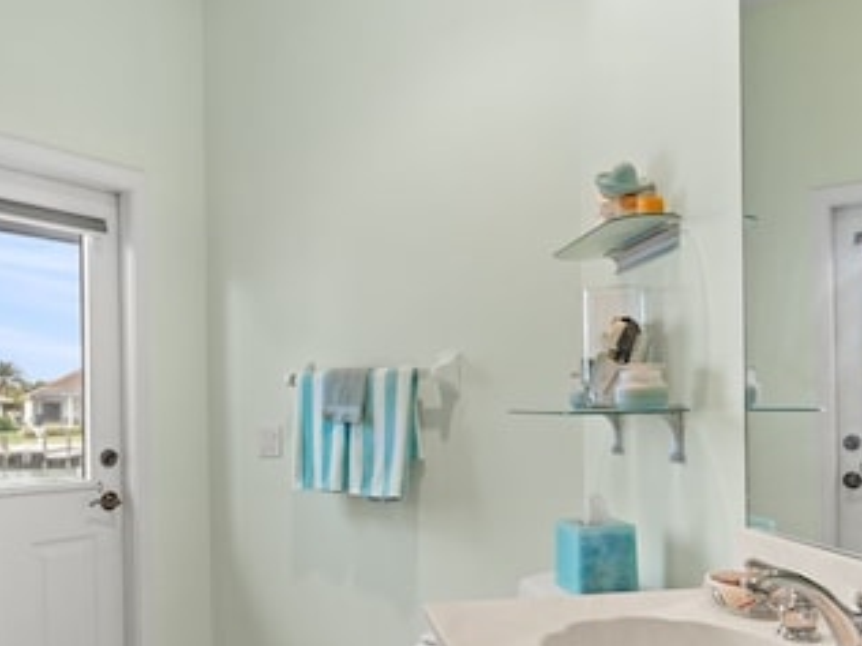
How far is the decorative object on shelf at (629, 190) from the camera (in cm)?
157.4
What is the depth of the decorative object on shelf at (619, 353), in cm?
164.5
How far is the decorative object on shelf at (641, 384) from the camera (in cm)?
153.4
